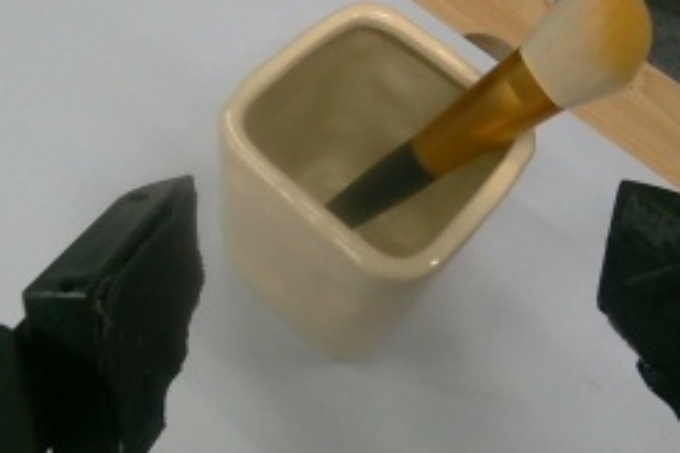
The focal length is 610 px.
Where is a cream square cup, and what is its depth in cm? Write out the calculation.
Pixel: (364, 79)
Endpoints: (247, 283), (451, 52)
Size in the image = sqrt((451 - 247)^2 + (283 - 52)^2) = 308 px
Actual size: about 11.9 cm
Depth = focal length * actual size / size in the image = 610 * 11.9 / 308 = 23.6 cm
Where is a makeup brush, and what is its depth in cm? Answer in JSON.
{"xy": [575, 59], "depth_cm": 16.2}
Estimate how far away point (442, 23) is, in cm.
36.1
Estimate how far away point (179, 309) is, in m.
0.087
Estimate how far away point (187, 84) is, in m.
0.311
